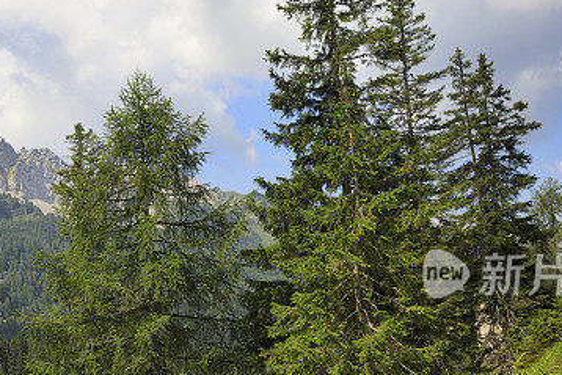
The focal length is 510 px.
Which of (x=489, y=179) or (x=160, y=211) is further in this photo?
(x=489, y=179)

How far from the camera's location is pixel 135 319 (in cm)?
1153

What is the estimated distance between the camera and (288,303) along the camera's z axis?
13.9 metres

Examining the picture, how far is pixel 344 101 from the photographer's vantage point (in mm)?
13026

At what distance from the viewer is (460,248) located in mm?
22494

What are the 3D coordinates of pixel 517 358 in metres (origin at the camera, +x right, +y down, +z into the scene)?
(7.88, 6.12, 19.83)

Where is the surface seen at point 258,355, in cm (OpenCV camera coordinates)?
(-61, 447, 1342)

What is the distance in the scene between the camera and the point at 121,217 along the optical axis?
40.2ft

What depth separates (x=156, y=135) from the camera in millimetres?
12132

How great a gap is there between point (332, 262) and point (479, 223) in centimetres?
1374

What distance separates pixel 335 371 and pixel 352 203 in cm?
380

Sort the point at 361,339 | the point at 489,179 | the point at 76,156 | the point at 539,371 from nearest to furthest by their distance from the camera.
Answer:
the point at 361,339 < the point at 539,371 < the point at 76,156 < the point at 489,179

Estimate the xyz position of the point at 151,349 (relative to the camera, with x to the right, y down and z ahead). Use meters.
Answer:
(-2.90, 3.65, 10.93)

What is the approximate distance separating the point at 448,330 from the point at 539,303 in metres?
10.7

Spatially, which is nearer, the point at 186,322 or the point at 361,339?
the point at 361,339

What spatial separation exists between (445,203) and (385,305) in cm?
272

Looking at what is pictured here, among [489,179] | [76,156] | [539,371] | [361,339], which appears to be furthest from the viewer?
[489,179]

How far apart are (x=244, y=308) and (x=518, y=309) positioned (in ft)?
48.7

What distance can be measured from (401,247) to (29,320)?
9.03m

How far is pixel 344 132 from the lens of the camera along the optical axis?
1253 cm

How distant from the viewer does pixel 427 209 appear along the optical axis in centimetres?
1243

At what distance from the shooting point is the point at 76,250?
11696 millimetres

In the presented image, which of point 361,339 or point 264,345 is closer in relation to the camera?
point 361,339
